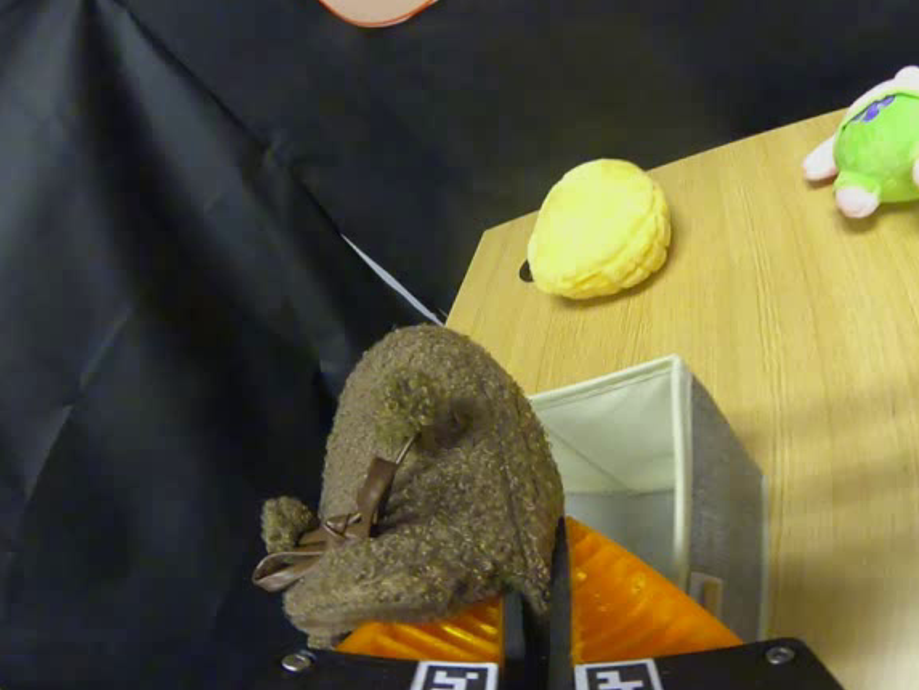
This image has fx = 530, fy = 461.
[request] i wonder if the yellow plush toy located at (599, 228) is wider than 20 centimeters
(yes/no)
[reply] no
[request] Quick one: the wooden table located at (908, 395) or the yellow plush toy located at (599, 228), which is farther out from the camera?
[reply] That would be the yellow plush toy.
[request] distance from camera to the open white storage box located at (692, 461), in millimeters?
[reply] Looks like 195 millimeters.
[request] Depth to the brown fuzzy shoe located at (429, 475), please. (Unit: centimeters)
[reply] About 12.4 centimeters.
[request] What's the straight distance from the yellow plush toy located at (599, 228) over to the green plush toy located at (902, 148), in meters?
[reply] approx 0.293 meters
